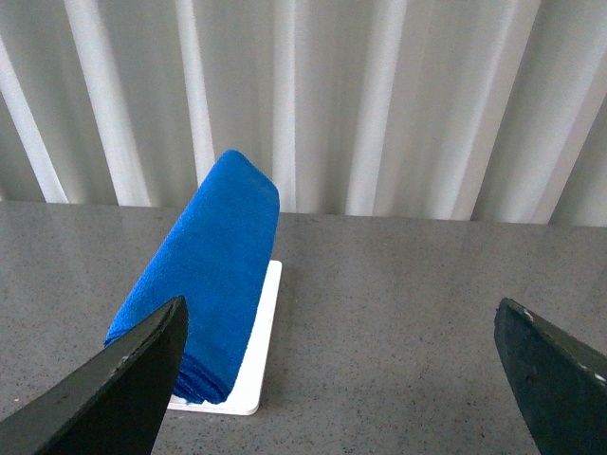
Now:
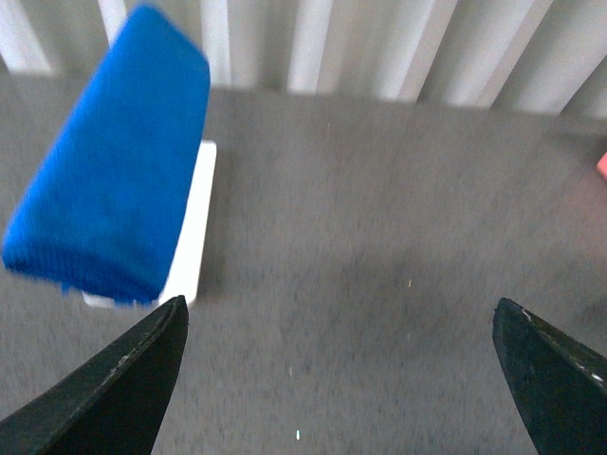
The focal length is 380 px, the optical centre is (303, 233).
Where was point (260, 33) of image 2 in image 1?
[322, 167]
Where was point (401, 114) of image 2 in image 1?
[456, 231]
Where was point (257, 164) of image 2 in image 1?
[319, 279]
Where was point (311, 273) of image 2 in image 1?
[374, 388]
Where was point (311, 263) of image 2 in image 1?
[374, 377]
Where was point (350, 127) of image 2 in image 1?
[407, 244]
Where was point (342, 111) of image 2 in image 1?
[398, 230]
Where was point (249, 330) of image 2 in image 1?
[311, 447]
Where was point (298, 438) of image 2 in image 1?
out of view
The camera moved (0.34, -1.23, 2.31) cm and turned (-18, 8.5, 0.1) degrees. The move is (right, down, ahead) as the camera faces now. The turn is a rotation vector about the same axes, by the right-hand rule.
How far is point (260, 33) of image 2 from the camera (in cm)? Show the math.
Match in image 1: (322, 167)
Lens distortion: small
Without the rotation = (322, 167) rotated by (18, -8.5, -0.1) degrees = (264, 31)
Parallax in x = 264 − 260 = 4 px, too small to triangulate
Depth ≈ 58.3 cm
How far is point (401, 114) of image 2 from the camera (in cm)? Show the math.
Match in image 1: (456, 231)
Lens distortion: small
Without the rotation = (456, 231) rotated by (18, -8.5, -0.1) degrees = (399, 110)
Parallax in y = 110 − 114 = -4 px, too small to triangulate
Depth ≈ 64.6 cm
